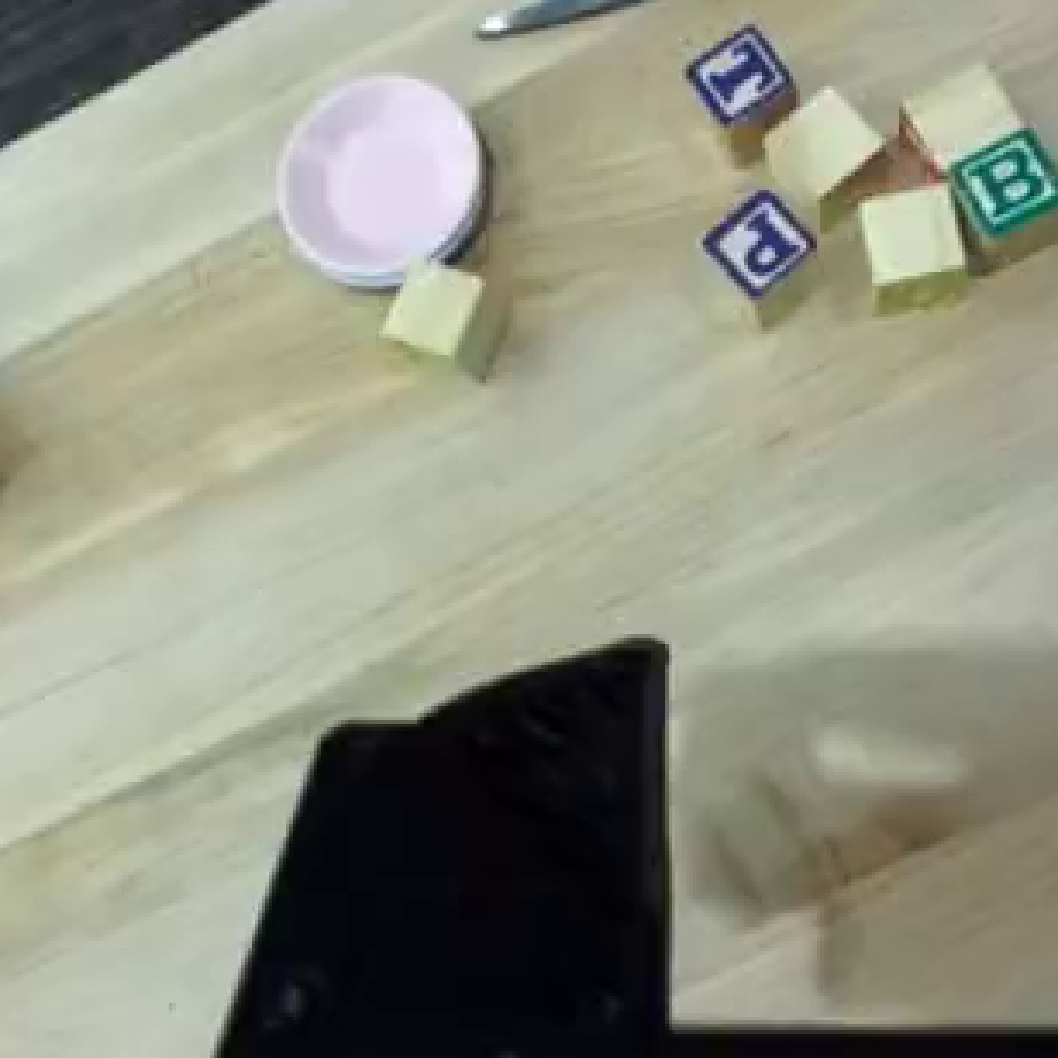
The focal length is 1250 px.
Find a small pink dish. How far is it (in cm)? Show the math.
Pixel: (384, 174)
Opposite edges: (304, 256), (456, 105)
Apparent size = sqrt((456 - 304)^2 + (256 - 105)^2) = 214 px
Real size: about 8.0 cm
Depth = focal length * real size / apparent size = 1250 * 8.0 / 214 = 46.7 cm
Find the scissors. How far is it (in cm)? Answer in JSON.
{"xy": [560, 5], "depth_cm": 48.1}
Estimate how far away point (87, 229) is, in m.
0.510
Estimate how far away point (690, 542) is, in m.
0.439
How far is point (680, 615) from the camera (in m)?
0.436
